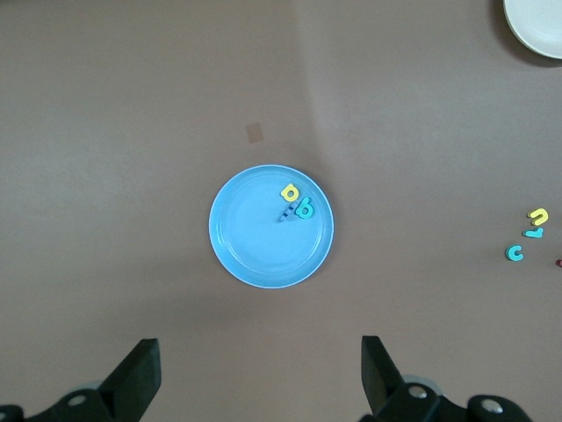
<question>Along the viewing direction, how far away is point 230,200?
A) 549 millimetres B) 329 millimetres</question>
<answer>A</answer>
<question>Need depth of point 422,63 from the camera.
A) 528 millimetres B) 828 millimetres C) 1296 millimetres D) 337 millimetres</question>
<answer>A</answer>
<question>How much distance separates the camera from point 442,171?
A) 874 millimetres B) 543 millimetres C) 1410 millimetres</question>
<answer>B</answer>
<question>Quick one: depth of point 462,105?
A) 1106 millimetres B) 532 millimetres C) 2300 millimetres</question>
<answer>B</answer>
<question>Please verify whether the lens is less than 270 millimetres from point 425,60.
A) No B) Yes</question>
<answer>A</answer>
